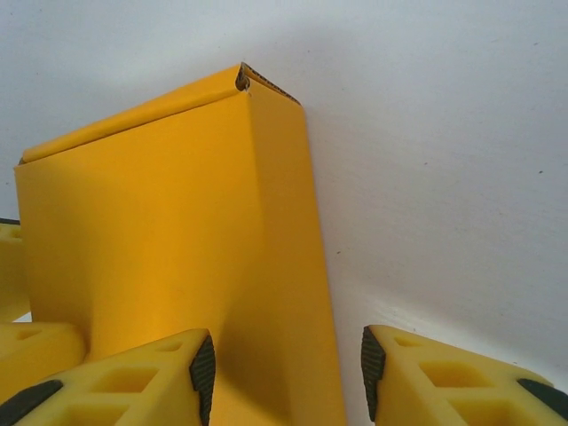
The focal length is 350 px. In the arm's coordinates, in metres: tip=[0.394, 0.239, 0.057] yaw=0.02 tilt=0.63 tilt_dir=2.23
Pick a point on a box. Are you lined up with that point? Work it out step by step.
Box: at (160, 231)
Going straight down, the gripper lands at: (289, 344)
Offset right in the image ≈ -0.042 m
Offset up in the image ≈ 0.031 m
Image right, in the arm's axes = (cos(yaw), sin(yaw)) = (cos(0.02), sin(0.02)) = (1.000, 0.020)
Image up, in the arm's axes = (-sin(yaw), cos(yaw)) = (-0.020, 1.000)
Move = offset right × image right + offset up × image up = -0.042 × (1.000, 0.020) + 0.031 × (-0.020, 1.000) = (-0.043, 0.030) m
New position = tip + move = (0.394, 0.239) + (-0.043, 0.030) = (0.351, 0.269) m
Distance to move = √((-0.043)² + 0.030²) = 0.052 m
Lined up (within 0.02 m)? 0.052 ≥ 0.02, so no
